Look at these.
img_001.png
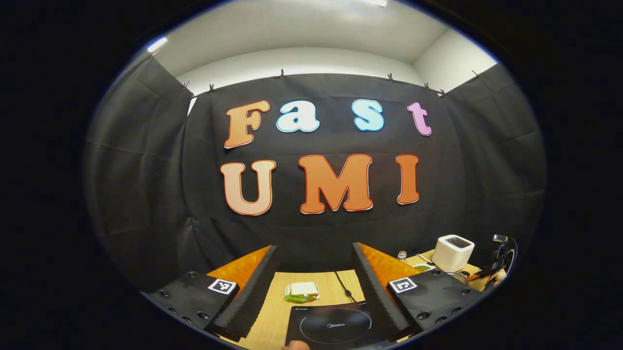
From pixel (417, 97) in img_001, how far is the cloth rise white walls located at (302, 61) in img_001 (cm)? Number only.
142.7
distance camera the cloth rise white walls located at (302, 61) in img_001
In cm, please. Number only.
139.8
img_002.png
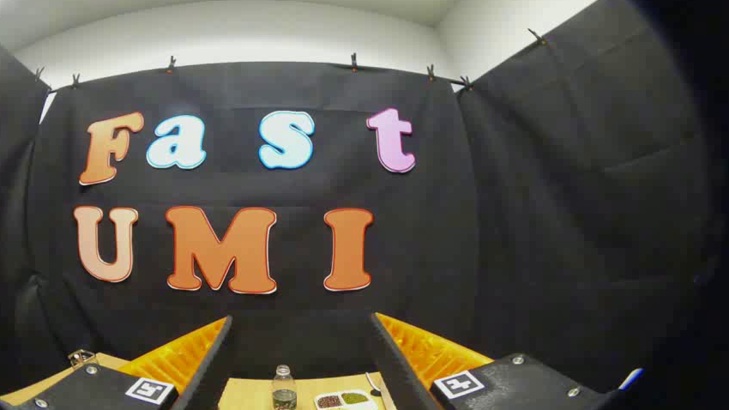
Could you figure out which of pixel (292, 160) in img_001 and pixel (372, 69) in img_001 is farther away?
pixel (372, 69) in img_001
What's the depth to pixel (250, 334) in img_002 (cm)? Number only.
71.6
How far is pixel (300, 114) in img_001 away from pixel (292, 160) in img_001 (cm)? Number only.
29.3
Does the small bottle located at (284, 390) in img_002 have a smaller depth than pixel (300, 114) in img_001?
yes
